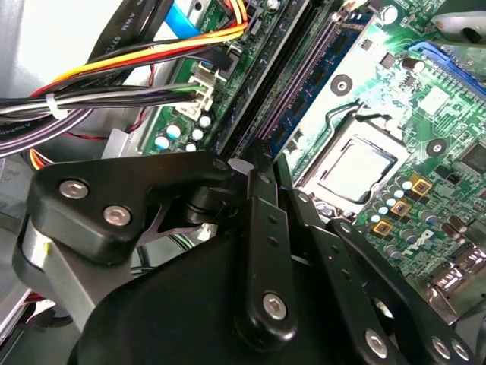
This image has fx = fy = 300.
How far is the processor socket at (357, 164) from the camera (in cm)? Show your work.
Actual size ≈ 5.5 cm
Edges: (330, 204), (381, 129)
Size in pixels = √((381 − 330)² + (204 − 129)²) = 91 px
Depth = focal length × actual size / size in pixels = 300 × 5.5 / 91 = 18.1 cm
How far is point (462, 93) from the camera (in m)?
0.167
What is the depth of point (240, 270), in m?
0.078
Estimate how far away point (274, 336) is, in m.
0.061
